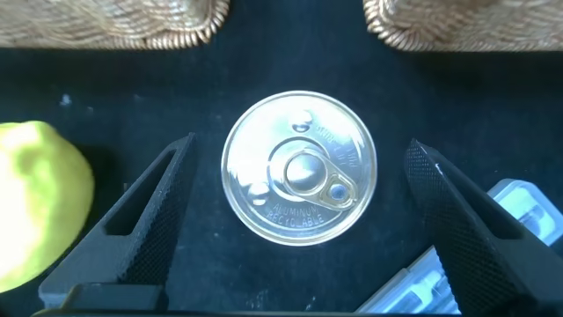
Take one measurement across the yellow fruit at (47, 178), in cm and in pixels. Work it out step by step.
Actual size ≈ 6.5 cm
Edges: (47, 124), (47, 267)
Apparent size = 267 - 124 = 143 px
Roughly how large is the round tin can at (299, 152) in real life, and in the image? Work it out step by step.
Actual size ≈ 6.6 cm
Edges: (299, 91), (299, 245)
Apparent size = 245 - 91 = 154 px
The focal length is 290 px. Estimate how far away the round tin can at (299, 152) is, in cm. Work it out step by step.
Depth = focal length * actual size / apparent size = 290 * 6.6 / 154 = 12.4 cm
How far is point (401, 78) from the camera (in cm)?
15.0
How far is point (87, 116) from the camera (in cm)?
15.6
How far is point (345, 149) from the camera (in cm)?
11.9
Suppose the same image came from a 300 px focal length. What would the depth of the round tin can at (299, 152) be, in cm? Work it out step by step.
Depth = focal length * actual size / apparent size = 300 * 6.6 / 154 = 12.9 cm
